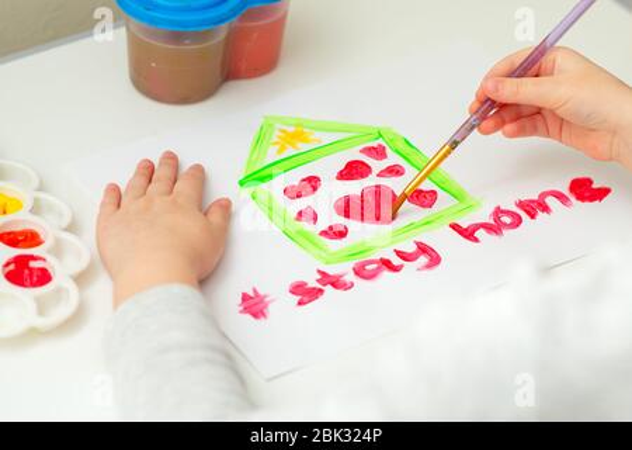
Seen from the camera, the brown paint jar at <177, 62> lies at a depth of 918 mm.
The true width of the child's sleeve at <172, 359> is 74 mm.
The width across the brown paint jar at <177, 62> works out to 60 mm.
